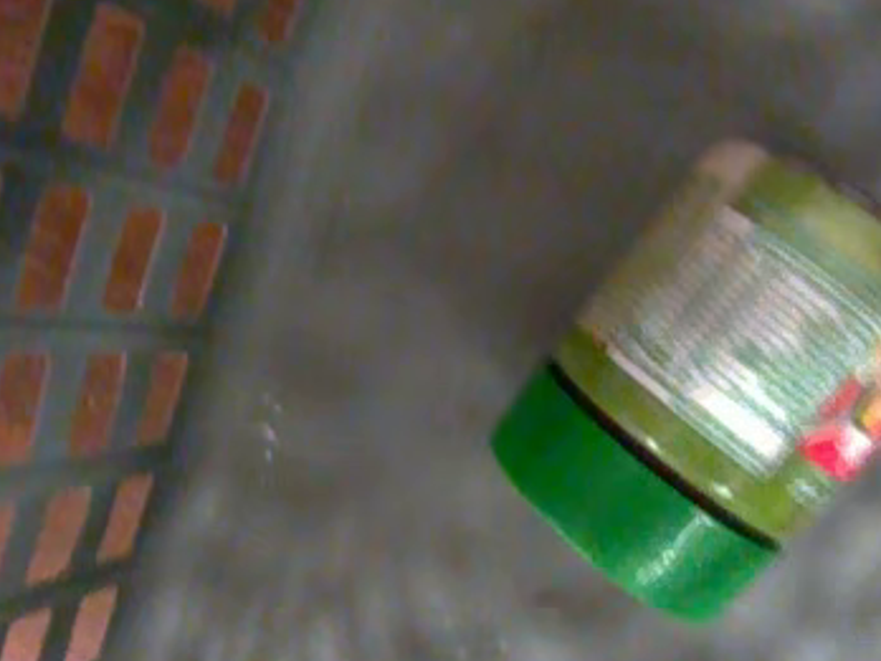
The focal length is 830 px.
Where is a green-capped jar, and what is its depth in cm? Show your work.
Location: (768, 338)
Opposite edges: (587, 559), (870, 205)
Apparent span = √((870 - 587)² + (559 - 205)²) = 453 px
Actual span ≈ 8.4 cm
Depth = focal length × actual span / apparent span = 830 × 8.4 / 453 = 15.4 cm
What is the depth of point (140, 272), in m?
0.194
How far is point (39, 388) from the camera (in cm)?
18.0
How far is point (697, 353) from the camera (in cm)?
15.1
